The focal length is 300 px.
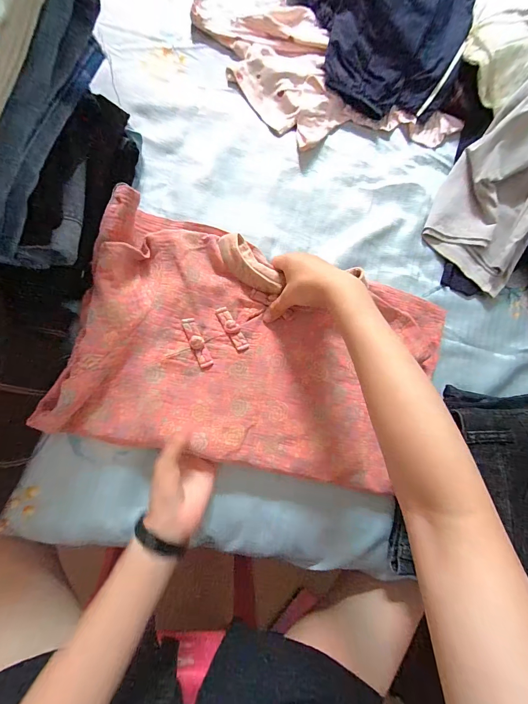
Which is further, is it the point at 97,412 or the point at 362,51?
the point at 362,51

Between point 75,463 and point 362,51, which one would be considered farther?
point 362,51

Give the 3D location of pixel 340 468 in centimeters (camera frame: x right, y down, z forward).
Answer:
(9.9, 15.1, 39.0)

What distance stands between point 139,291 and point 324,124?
0.377 metres

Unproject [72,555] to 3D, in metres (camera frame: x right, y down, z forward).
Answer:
(-0.263, 0.280, 0.413)

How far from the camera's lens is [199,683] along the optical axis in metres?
0.397

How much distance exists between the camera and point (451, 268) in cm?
48.2

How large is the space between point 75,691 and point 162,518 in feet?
0.445

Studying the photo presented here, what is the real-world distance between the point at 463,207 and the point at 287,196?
0.944ft

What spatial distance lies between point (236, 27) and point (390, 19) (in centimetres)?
22.6

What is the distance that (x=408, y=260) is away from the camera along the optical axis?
46.9cm

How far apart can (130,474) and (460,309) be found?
533 mm

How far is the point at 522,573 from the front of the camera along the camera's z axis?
189mm

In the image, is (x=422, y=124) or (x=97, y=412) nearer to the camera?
(x=97, y=412)

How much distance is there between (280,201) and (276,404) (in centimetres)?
28.8

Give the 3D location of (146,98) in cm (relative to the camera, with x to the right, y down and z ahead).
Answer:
(-15.8, -34.1, 40.6)

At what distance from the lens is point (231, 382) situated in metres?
0.378

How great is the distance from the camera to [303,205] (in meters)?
0.445

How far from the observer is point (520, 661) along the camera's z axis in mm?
160

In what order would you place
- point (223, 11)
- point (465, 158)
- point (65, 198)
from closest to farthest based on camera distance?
point (65, 198)
point (223, 11)
point (465, 158)

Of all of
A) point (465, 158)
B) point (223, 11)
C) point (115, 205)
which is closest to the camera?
point (115, 205)

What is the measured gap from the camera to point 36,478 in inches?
13.39

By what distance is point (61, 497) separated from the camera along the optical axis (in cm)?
35.1
